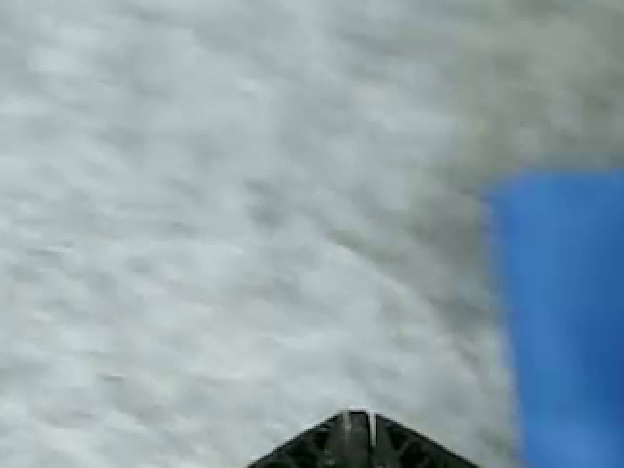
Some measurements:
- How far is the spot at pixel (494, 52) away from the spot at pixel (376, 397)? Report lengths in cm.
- They're about 6 cm apart.
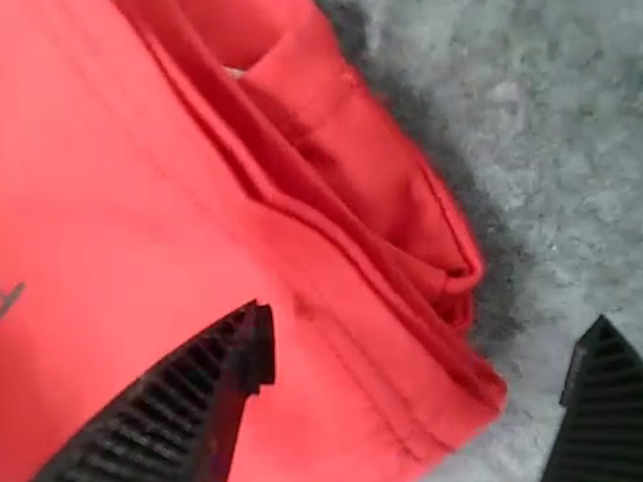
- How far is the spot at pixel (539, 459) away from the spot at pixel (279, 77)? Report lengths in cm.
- They're about 10 cm apart.
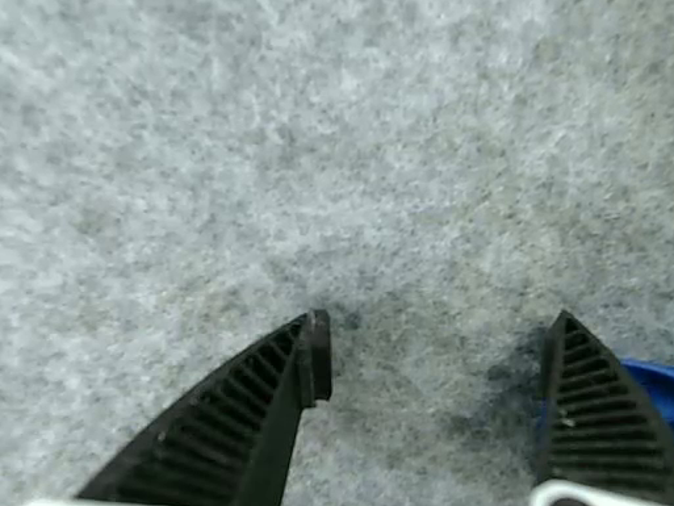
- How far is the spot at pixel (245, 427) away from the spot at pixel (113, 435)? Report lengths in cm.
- They're about 5 cm apart.
